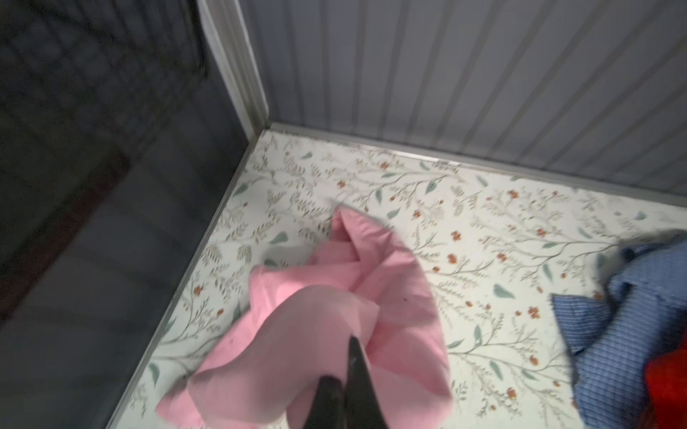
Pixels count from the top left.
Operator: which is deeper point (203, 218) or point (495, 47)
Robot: point (203, 218)
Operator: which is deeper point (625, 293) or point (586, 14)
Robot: point (625, 293)
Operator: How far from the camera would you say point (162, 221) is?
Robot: roughly 34.5 centimeters
